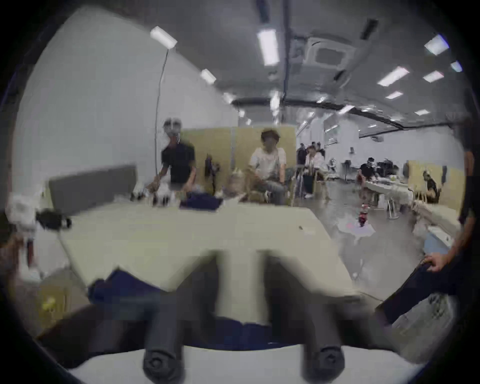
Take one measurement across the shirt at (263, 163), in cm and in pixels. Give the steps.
Real span ≈ 47.6 cm
Edges: (249, 163), (285, 163)
Span in pixels = 285 − 249 = 36 px
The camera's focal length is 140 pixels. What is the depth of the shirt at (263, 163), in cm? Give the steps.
Depth = focal length × real span / span in pixels = 140 × 47.6 / 36 = 185.1 cm
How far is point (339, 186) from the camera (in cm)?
481.7
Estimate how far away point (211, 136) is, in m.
2.188
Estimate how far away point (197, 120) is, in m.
2.934
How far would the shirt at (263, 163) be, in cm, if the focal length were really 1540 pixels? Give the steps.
Depth = focal length × real span / span in pixels = 1540 × 47.6 / 36 = 2036.2 cm
